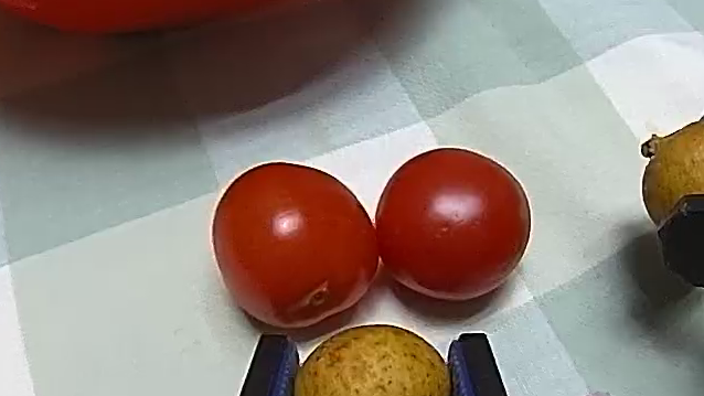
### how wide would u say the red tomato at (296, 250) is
Looks like 2.9 centimeters.

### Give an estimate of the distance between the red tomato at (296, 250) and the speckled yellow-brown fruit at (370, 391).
They're about 2.8 centimeters apart.

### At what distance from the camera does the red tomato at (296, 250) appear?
Roughly 12.0 centimeters from the viewpoint.

